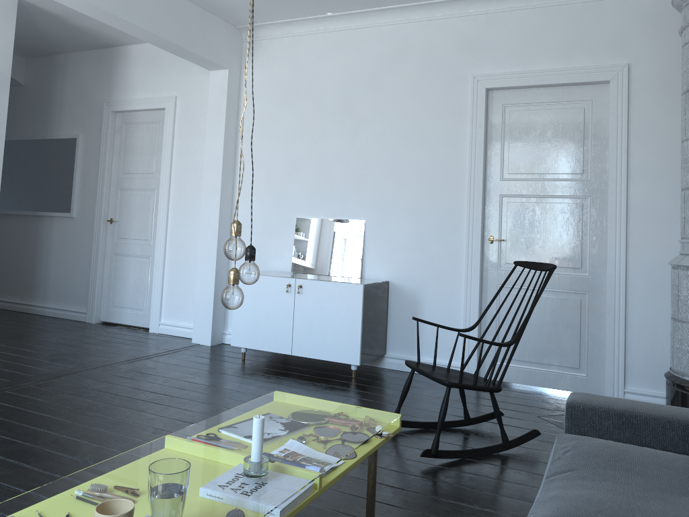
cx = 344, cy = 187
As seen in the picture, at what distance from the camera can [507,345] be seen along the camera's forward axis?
124 inches

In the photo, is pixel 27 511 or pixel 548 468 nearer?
pixel 548 468

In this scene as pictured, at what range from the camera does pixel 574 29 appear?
15.1 ft

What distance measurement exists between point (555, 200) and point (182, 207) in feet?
12.0

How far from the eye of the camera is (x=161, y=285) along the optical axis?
20.0ft

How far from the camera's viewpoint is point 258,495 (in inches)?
327

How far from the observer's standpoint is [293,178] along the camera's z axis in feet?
18.3

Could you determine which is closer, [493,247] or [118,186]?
[493,247]

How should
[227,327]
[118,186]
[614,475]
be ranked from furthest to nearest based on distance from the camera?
[118,186], [227,327], [614,475]

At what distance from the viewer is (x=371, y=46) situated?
534cm

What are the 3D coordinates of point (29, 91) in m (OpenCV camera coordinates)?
(-3.89, -1.18, 7.32)

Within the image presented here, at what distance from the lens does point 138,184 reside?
21.2ft

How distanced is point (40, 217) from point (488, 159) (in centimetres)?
531

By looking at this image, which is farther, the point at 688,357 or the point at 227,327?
the point at 227,327

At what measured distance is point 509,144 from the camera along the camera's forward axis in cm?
478

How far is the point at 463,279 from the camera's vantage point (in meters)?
4.79

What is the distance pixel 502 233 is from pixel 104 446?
318 cm

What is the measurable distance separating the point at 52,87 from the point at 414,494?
6480 mm

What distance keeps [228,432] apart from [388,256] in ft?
11.7

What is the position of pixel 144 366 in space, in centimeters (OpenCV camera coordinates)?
(-157, 140, 465)

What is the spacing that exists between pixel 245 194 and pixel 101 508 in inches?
176

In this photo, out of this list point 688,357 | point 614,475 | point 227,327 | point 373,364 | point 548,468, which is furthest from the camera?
point 227,327

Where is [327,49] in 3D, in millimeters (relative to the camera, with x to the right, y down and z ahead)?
(-160, -1291, 5533)
